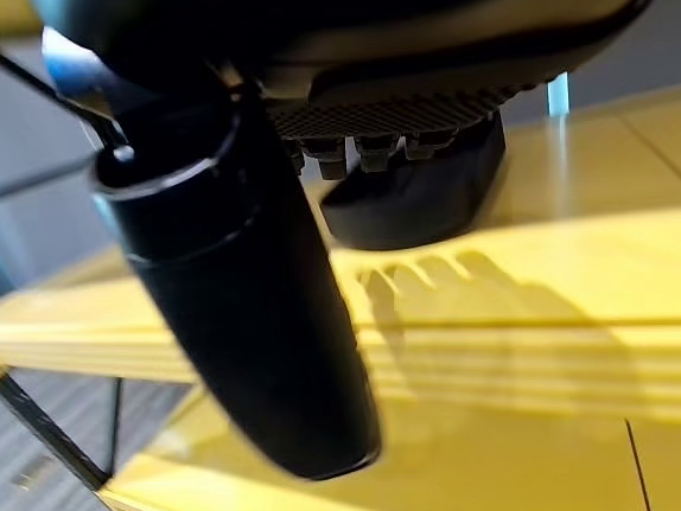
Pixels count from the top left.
point (258,397) range from camera - 6.1cm
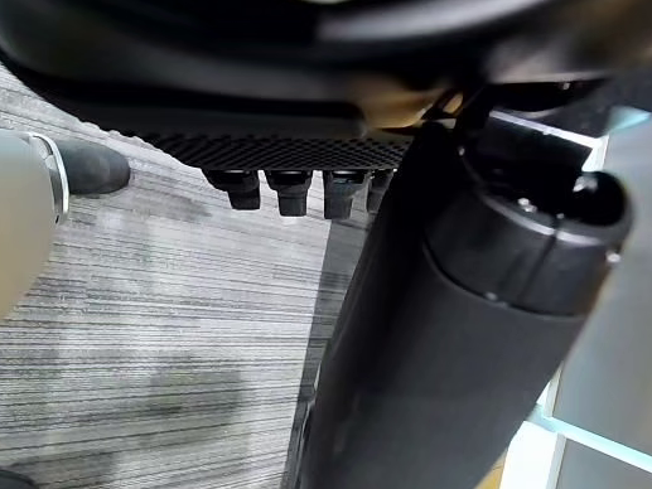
point (337,149) range from camera - 8.8cm
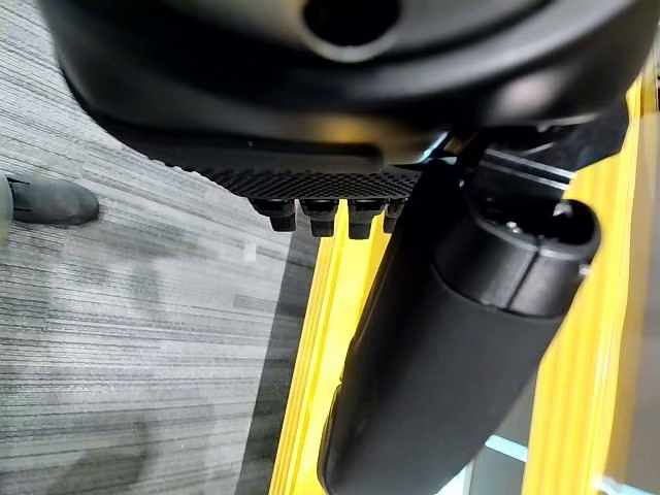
point (263,450) range from camera - 66.5cm
